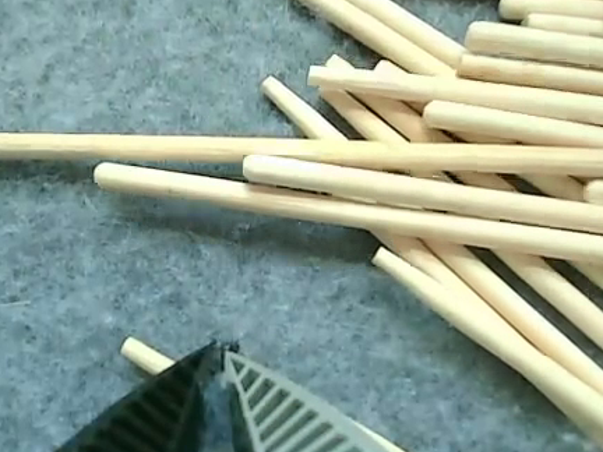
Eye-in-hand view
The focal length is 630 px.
What's the as-the-crow-flies distance from the spot at pixel (201, 357) to the spot at pixel (306, 83)? Measure in centimeters. Leave out the unit.

6.6

The spot at pixel (378, 445) or the spot at pixel (201, 357): which one is farther away from the camera?

spot at pixel (201, 357)

Which one's nearer, the spot at pixel (165, 444) or the spot at pixel (306, 83)?

spot at pixel (165, 444)

Tell me if the spot at pixel (494, 87) is beyond 9 cm from the camera.

yes

